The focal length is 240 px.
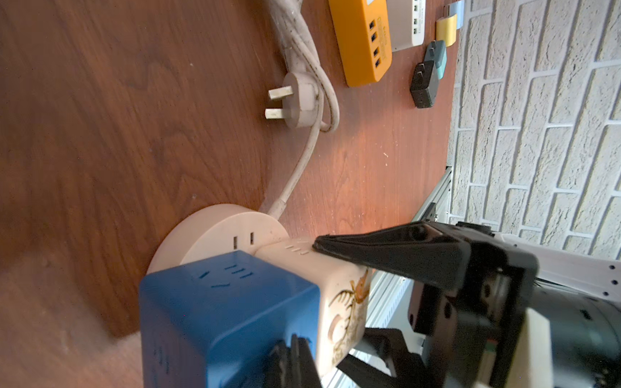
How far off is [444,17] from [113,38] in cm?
53.8

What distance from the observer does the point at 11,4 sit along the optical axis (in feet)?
0.270

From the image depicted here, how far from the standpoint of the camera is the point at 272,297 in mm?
94

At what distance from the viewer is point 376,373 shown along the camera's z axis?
0.478 feet

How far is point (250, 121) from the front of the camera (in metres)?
0.170

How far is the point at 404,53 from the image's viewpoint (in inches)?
14.32

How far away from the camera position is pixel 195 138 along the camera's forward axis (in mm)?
141

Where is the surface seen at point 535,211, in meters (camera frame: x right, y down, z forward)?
(0.643, 0.050, 0.743)

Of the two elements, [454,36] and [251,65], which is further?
[454,36]

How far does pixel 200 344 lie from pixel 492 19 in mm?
864

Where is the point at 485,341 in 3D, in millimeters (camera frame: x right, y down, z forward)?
(86, 69, 124)

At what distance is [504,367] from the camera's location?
117mm

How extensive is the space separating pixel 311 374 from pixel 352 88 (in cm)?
25.8

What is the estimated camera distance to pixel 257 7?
16.2 centimetres

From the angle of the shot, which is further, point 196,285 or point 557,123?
point 557,123

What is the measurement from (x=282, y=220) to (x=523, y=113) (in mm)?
763

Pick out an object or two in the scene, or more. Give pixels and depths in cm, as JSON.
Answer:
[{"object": "round socket", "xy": [212, 226], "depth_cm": 13.1}]

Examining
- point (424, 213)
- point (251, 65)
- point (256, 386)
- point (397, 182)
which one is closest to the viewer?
point (256, 386)
